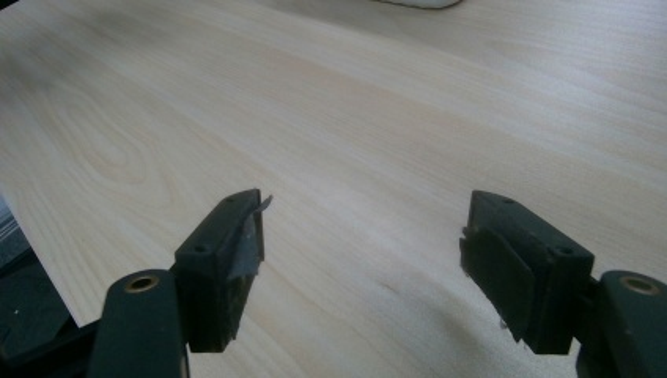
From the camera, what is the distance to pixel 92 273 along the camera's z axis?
0.540ft

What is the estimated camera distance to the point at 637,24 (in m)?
0.192

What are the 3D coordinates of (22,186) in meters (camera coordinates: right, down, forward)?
(-0.194, -0.001, 0.212)

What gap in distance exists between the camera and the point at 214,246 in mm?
70

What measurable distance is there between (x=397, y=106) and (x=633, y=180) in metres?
0.110

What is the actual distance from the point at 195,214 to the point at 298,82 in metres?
0.105

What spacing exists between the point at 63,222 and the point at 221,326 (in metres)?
0.173

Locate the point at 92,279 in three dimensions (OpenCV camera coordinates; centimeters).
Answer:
(-11.5, 4.4, 16.3)

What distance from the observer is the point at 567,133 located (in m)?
0.160

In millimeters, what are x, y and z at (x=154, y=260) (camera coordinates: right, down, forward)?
(-85, 34, 162)

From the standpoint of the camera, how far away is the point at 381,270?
0.458 feet

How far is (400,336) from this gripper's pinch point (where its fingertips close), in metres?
0.051

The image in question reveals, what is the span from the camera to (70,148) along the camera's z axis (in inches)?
8.90

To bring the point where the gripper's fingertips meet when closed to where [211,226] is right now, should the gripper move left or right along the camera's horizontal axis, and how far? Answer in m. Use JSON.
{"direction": "left", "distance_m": 0.037}

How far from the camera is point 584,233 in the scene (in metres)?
0.133

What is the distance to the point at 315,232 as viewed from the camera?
155 millimetres

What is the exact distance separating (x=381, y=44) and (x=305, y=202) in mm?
127

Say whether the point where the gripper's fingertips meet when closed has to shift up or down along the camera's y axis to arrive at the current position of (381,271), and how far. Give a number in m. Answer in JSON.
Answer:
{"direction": "down", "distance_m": 0.027}

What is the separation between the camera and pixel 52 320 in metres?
0.253

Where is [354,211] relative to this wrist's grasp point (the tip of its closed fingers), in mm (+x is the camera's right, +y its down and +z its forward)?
(1, 4, 45)

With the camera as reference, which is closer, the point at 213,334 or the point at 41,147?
the point at 213,334

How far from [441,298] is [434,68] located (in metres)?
0.136

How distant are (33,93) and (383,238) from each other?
1.021 feet

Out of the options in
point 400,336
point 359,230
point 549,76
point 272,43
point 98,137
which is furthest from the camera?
point 272,43

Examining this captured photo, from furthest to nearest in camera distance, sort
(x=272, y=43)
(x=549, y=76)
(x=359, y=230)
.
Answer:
(x=272, y=43), (x=549, y=76), (x=359, y=230)

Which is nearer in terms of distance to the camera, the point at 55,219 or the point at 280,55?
the point at 55,219
